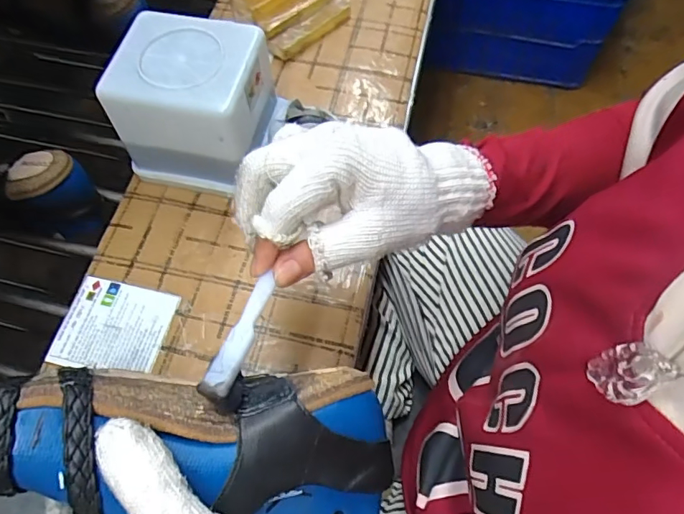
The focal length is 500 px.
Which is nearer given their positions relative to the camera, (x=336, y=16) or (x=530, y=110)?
(x=336, y=16)

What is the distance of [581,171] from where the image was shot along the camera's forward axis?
329 millimetres

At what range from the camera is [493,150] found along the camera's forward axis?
1.028ft

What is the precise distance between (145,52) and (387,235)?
0.259m

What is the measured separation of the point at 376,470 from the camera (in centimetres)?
24.3

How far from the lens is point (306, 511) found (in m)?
0.233

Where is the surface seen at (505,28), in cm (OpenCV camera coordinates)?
(44.8, -62.7, 142.4)

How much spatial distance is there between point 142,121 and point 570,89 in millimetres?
1601

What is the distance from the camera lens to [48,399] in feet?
0.661

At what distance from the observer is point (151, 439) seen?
0.203 metres

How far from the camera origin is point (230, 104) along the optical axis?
36.1cm

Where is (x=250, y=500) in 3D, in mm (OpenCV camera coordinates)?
(-42, 111, 220)

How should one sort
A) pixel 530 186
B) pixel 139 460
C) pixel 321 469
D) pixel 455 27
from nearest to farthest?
pixel 139 460 → pixel 321 469 → pixel 530 186 → pixel 455 27

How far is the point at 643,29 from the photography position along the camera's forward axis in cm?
177.0

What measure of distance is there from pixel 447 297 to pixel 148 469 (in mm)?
367

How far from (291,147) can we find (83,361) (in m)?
0.244

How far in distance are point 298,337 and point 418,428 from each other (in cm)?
12.3

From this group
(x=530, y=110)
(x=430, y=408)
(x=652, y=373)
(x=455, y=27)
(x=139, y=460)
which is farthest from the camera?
(x=530, y=110)

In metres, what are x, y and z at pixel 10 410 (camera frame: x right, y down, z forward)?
(-0.135, 0.062, 0.193)

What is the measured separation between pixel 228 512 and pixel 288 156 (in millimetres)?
177

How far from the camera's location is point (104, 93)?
36.4 centimetres

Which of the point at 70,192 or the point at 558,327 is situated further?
the point at 70,192

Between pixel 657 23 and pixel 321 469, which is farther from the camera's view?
pixel 657 23
